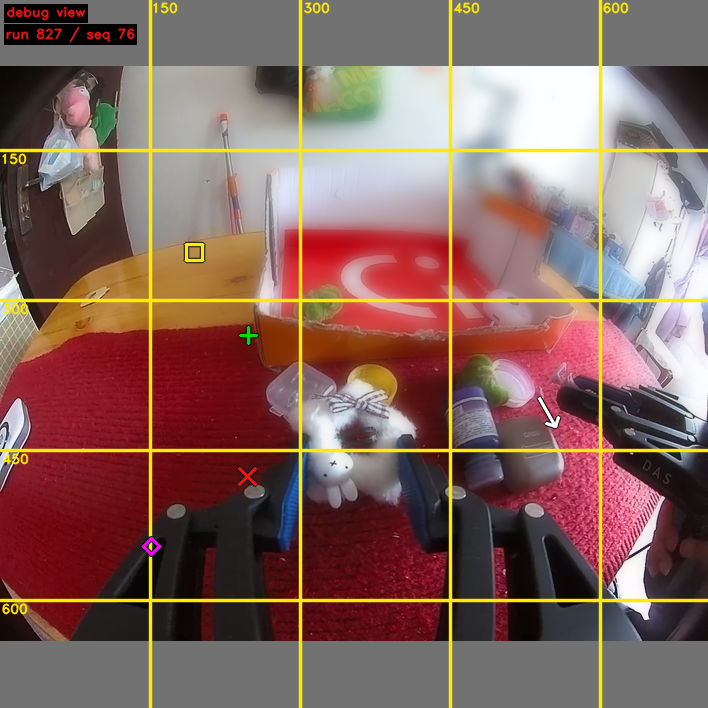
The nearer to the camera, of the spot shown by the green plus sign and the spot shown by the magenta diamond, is the spot shown by the magenta diamond.
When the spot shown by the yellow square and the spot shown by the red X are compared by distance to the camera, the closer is the spot shown by the red X.
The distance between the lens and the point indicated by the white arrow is 163 mm.
